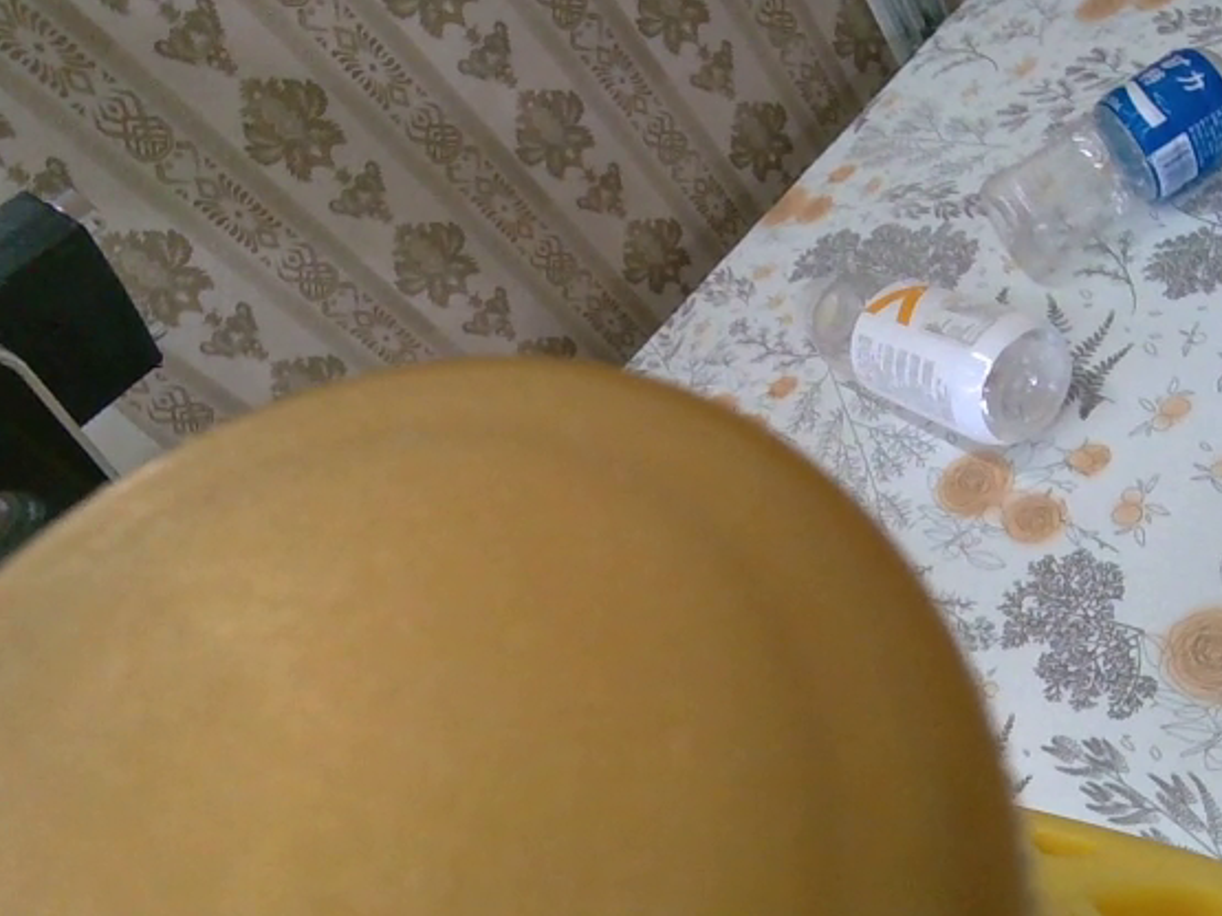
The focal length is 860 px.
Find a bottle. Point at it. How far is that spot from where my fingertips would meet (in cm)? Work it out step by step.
Where the fingertips would meet: pixel (695, 846), depth ~ 9.3 cm
Bottle: pixel (1165, 128), depth ~ 43.5 cm
Forward = object depth - fingertip depth = 43.5 - 9.3 = 34.2 cm
Right of the fingertips ~ 24.5 cm
Down from the fingertips ~ -23.5 cm
Distance = sqrt(forward**2 + right**2 + down**2) = sqrt(34.2**2 + 24.5**2 + (-23.5)**2) = 48.2 cm
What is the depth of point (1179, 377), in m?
0.41
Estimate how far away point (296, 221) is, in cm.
61.9
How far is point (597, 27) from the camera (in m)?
0.67
